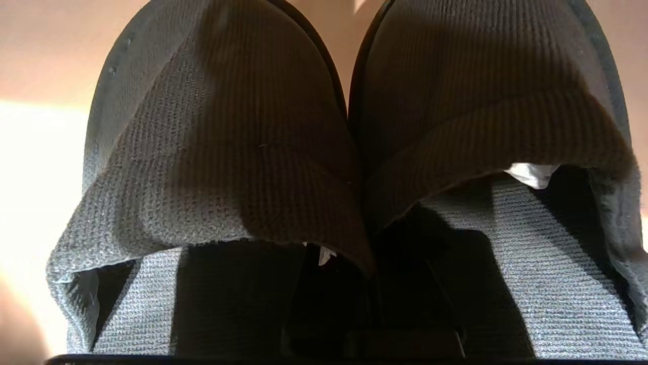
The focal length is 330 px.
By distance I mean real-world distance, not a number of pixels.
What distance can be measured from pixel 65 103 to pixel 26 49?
5.2 centimetres

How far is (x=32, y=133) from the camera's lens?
312 mm

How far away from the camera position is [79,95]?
11.90 inches

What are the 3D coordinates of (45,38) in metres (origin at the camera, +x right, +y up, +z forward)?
(-0.249, 0.128, 0.288)

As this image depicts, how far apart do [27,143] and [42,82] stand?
0.063 metres

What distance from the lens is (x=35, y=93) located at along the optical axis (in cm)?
30.2

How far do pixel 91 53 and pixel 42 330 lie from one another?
32.7 centimetres

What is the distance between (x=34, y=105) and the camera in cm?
30.5

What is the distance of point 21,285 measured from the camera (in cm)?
36.3

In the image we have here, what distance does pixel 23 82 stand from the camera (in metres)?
0.299

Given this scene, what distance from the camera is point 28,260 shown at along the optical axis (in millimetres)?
353

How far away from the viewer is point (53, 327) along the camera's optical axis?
0.380 m

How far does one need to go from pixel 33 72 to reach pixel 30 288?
9.44 inches

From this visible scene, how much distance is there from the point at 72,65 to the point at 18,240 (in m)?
0.202

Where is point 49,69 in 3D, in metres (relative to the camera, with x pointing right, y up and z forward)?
(-0.252, 0.103, 0.295)

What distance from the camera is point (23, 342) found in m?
0.386

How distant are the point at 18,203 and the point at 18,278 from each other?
0.092 m

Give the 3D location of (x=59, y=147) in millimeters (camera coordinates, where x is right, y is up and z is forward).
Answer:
(-260, 34, 316)
